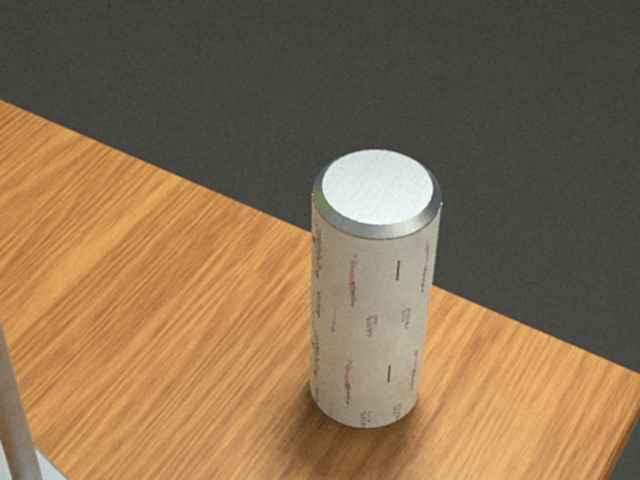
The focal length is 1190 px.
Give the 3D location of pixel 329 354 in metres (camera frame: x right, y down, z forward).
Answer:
(0.004, 0.051, 0.532)

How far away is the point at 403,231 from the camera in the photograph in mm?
472

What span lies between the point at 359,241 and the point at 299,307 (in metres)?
0.15

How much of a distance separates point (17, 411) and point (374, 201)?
0.17 metres

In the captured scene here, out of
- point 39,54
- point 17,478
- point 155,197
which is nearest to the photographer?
point 17,478

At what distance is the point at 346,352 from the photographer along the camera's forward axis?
524 millimetres

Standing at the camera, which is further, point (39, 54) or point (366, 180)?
point (39, 54)

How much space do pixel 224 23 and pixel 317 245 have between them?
61.67 inches

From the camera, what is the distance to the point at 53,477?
1.736 feet

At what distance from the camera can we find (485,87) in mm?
1895

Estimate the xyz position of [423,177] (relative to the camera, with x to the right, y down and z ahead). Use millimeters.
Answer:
(43, -26, 491)

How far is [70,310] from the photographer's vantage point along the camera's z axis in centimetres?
61.5

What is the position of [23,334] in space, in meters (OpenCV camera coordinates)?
(-0.150, 0.048, 0.603)

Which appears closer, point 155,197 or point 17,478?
point 17,478

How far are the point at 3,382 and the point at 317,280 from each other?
13.6cm

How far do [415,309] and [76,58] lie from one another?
1524mm

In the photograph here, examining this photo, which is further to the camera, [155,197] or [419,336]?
[155,197]

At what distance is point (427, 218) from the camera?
478 millimetres

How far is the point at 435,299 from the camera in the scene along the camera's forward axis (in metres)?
0.62

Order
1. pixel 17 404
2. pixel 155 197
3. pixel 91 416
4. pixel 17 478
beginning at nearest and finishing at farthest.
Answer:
pixel 17 404 → pixel 17 478 → pixel 91 416 → pixel 155 197

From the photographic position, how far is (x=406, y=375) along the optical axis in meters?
0.54

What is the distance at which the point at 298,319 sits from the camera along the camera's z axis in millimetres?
613

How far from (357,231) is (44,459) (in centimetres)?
18.4
